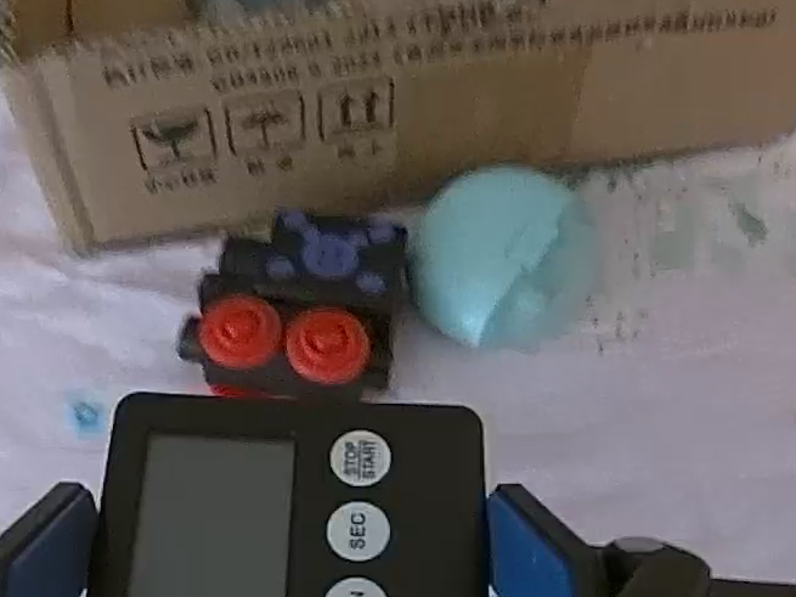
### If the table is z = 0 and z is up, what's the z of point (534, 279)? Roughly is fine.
Approximately 2 cm.

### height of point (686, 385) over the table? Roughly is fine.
Approximately 0 cm.

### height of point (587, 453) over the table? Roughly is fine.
Approximately 0 cm.

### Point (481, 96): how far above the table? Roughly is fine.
Approximately 4 cm.

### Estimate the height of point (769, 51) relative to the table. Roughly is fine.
Approximately 5 cm.

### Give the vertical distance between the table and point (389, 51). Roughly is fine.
Approximately 6 cm.

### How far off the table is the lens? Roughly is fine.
Approximately 21 cm.

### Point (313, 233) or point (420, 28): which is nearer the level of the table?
Point (313, 233).

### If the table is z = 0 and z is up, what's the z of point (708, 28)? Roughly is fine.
Approximately 6 cm.

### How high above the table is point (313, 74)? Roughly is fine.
Approximately 6 cm.

